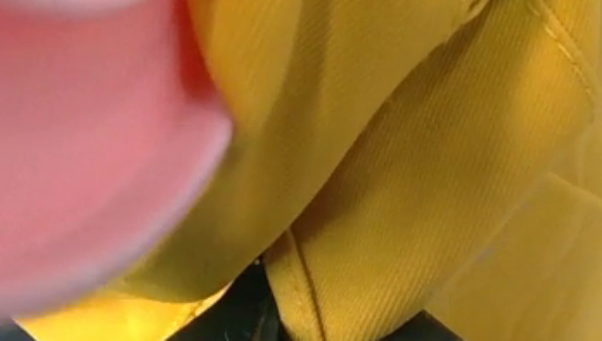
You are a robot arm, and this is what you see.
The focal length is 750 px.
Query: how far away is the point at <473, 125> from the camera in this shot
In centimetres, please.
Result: About 10.4 centimetres.
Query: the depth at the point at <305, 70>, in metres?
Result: About 0.097 metres.
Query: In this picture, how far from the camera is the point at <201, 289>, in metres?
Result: About 0.113 metres.
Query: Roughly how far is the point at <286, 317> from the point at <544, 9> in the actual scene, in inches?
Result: About 2.2 inches.
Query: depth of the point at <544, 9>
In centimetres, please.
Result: About 10.3 centimetres.
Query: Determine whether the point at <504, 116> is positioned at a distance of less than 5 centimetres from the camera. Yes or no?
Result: No.
